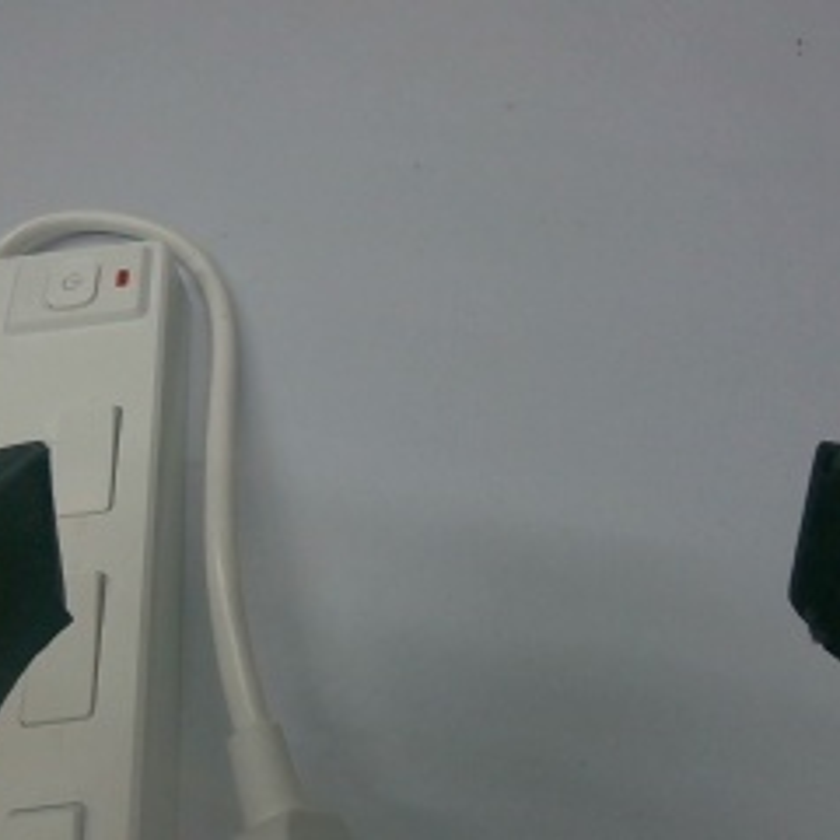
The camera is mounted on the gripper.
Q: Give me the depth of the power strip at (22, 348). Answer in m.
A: 0.199 metres.
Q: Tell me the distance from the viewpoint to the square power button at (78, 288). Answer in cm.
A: 20.8 centimetres.
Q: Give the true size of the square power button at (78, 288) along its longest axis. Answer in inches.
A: 1.5 inches.
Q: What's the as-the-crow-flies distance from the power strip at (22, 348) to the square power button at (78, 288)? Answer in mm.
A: 22 millimetres.
